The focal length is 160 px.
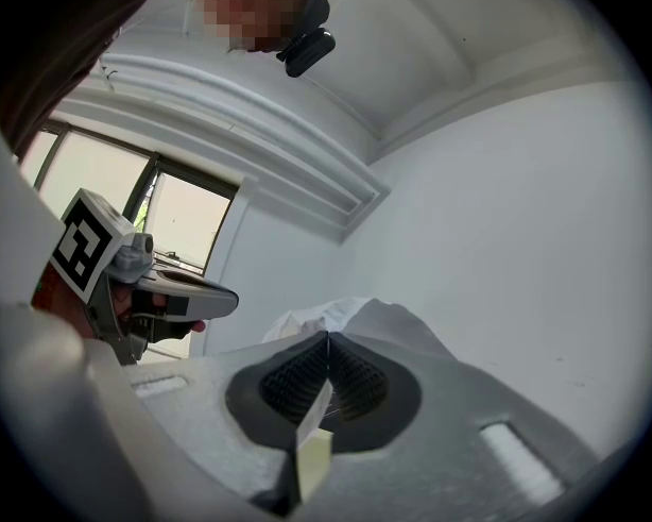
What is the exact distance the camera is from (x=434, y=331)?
67.1cm

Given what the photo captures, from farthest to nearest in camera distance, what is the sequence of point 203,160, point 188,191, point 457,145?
1. point 188,191
2. point 203,160
3. point 457,145

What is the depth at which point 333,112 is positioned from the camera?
4.998 ft

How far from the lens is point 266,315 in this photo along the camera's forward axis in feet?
4.181

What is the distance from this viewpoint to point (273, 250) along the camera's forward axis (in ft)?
4.310

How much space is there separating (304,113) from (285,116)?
92.1 cm

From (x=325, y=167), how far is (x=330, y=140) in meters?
0.273

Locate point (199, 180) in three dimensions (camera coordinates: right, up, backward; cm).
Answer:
(-114.7, 72.3, -112.8)

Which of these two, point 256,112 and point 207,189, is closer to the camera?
point 256,112

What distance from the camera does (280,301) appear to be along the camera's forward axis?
134.4 cm

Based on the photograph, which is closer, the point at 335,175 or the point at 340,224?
the point at 335,175

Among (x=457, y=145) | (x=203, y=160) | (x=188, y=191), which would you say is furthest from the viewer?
(x=188, y=191)

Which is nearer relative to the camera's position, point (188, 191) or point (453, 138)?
point (453, 138)

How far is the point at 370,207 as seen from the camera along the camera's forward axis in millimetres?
1413

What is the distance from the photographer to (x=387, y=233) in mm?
1155

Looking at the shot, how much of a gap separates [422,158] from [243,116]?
1.346m

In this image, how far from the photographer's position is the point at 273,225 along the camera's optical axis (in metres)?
1.310

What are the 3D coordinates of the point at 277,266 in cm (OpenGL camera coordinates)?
(-41.1, -4.6, -133.4)

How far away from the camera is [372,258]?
3.970ft

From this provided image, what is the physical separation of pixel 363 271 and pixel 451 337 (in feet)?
2.499

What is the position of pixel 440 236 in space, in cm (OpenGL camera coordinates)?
(64.4, 13.5, -79.1)

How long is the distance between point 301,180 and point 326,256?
783mm

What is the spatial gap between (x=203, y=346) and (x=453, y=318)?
1627mm
